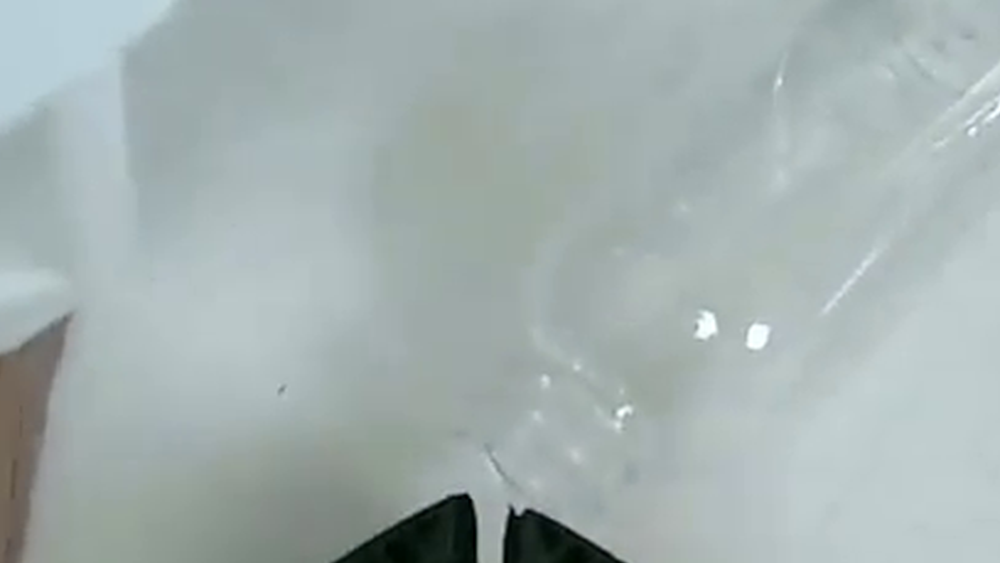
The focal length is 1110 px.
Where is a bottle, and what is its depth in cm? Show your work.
Position in the image: (708, 286)
Edge pixels: (728, 129), (874, 295)
Apparent span = sqrt((874 - 728)^2 + (295 - 129)^2) = 221 px
Actual span: about 3.6 cm
Distance = focal length * actual span / apparent span = 1110 * 3.6 / 221 = 18.1 cm
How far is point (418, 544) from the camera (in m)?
0.130
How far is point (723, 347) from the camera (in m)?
0.168
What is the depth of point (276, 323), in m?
0.146
